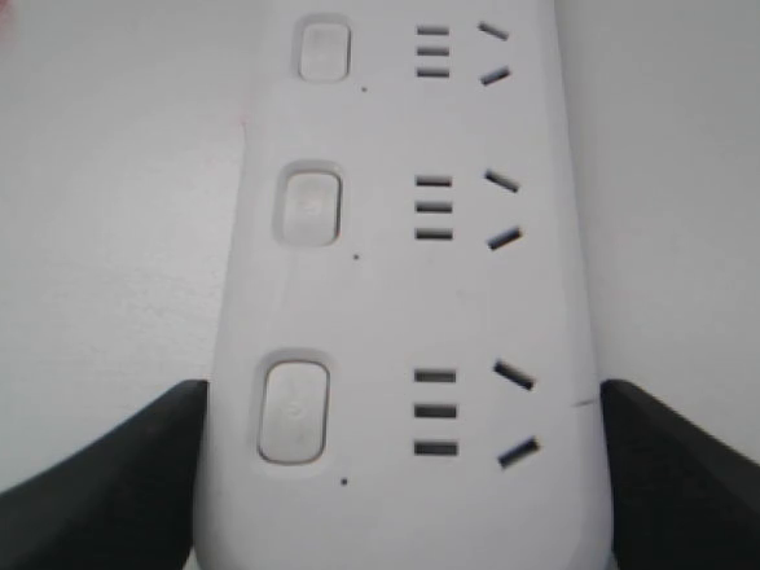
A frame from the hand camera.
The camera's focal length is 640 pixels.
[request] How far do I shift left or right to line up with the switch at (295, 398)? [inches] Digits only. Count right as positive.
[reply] -0.8
